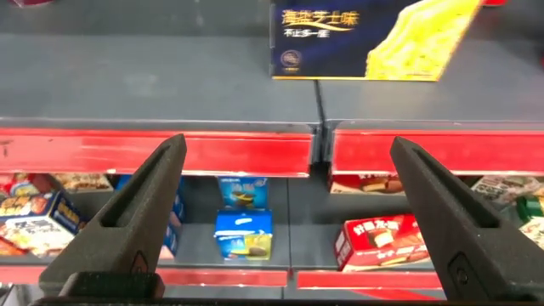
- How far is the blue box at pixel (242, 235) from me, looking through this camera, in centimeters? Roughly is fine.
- The camera is separated from the blue box at pixel (242, 235) by 47 cm.
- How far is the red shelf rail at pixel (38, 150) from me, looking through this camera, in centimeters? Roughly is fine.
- The camera is separated from the red shelf rail at pixel (38, 150) by 24 cm.
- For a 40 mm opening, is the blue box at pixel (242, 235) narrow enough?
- No.
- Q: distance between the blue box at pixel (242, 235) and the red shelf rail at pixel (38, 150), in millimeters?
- The estimated distance from the red shelf rail at pixel (38, 150) to the blue box at pixel (242, 235) is 311 mm.
